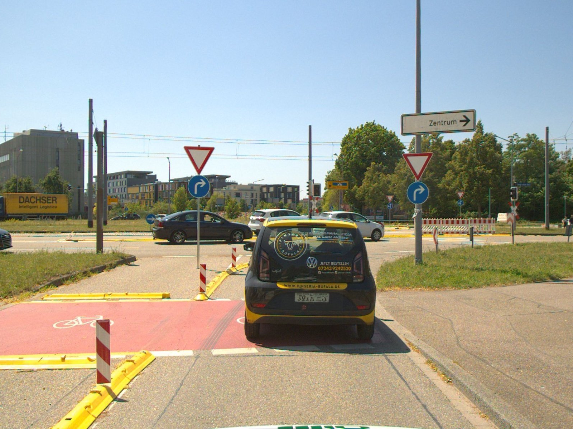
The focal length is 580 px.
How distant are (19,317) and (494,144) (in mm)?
69748

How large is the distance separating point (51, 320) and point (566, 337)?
6621 mm

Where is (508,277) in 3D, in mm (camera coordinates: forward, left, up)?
(13348, -5134, -1384)

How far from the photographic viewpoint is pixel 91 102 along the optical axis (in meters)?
41.1

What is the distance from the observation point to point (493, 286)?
12364 mm

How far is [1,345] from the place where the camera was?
21.2ft

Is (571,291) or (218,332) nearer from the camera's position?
(218,332)

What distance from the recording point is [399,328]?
7826mm

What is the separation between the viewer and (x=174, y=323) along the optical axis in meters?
7.99

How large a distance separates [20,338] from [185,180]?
932 centimetres

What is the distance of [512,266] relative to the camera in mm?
15206

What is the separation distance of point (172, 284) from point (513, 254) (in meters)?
12.2

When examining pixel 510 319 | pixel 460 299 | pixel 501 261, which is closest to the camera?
pixel 510 319

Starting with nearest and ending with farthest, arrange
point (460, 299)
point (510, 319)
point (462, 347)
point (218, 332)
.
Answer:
point (462, 347) → point (218, 332) → point (510, 319) → point (460, 299)

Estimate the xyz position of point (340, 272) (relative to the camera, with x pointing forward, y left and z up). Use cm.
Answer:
(644, -60, -62)

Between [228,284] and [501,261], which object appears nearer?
[228,284]

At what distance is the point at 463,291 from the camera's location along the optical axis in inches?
459

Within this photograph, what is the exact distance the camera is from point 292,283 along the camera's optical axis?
6.60 metres

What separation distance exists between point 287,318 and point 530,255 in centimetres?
1475

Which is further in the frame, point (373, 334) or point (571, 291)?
point (571, 291)

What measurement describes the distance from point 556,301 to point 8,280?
992 cm

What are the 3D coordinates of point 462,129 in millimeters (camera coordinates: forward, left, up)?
(15566, -4751, 2205)

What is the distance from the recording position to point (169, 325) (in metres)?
7.83
